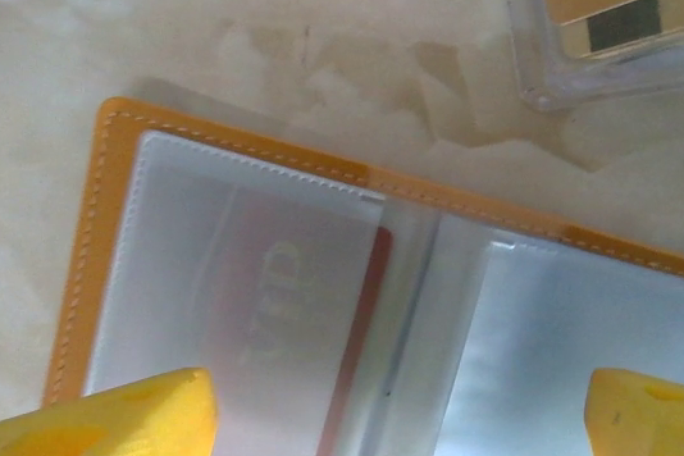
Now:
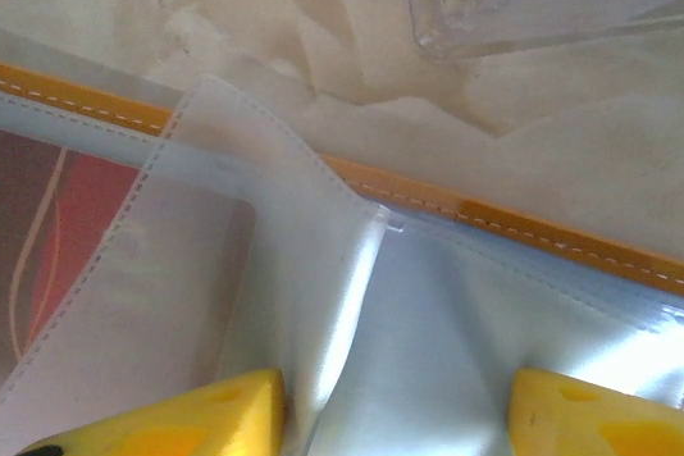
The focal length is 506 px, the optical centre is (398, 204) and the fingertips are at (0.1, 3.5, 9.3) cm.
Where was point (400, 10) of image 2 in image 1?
[506, 66]
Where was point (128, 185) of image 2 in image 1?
[286, 215]
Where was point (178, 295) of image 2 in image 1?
[329, 305]
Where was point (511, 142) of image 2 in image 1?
[604, 176]
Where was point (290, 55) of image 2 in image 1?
[412, 106]
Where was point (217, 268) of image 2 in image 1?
[361, 283]
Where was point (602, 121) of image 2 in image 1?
[683, 156]
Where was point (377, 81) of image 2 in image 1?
[487, 126]
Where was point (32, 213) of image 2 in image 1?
[208, 238]
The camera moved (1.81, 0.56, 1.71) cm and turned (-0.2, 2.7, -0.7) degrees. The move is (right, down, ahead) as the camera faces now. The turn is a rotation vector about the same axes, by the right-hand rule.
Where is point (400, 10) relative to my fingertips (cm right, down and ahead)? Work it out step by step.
Same point in image 1: (506, 66)
Lens distortion: small
With the camera's turn undone = (506, 66) rotated by (0.2, -2.7, 0.7) degrees = (483, 67)
Disparity in x = 483 - 400 = 83 px
Pixels from centre = 483 - 398 = 85 px
Depth = (focal length * move right - pixels from centre * move ahead) / disparity = (506 * 1.81 - 85 * 1.71) / 83 = (915.86 - 145.35) / 83 = 770.51 / 83 = 9.3 cm
Right of the camera = (x - centre x) * depth / focal length = (400 - 398) * 9.3 / 506 = 0.0 cm
Down from the camera = (y - centre y) * depth / focal length = (10 - 204) * 9.3 / 506 = -3.6 cm
From the fingertips = (right, down, depth) - fingertips = (0.0, -3.6, 9.3) - (0.1, 3.5, 9.3) = (-0.1, -7.1, 0.0) cm
If I closed now, would that point be between the fingertips? no
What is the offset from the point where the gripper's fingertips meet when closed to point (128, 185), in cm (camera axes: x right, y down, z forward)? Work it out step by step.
Same point in image 1: (286, 215)
Lens distortion: small
With the camera's turn undone = (286, 215) rotated by (0.2, -2.7, 0.7) degrees = (261, 212)
Disparity in x = 261 - 128 = 133 px
Pixels from centre = 261 - 398 = -137 px
Depth = (focal length * move right - pixels from centre * move ahead) / disparity = (506 * 1.81 - (-137) * 1.71) / 133 = (915.86 - (-234.27)) / 133 = 1150.13 / 133 = 8.6 cm
Right of the camera = (x - centre x) * depth / focal length = (128 - 398) * 8.6 / 506 = -4.6 cm
Down from the camera = (y - centre y) * depth / focal length = (185 - 204) * 8.6 / 506 = -0.3 cm
From the fingertips = (right, down, depth) - fingertips = (-4.6, -0.3, 8.6) - (0.1, 3.5, 9.3) = (-4.7, -3.8, -0.7) cm
If I closed now, would that point be between the fingertips? no
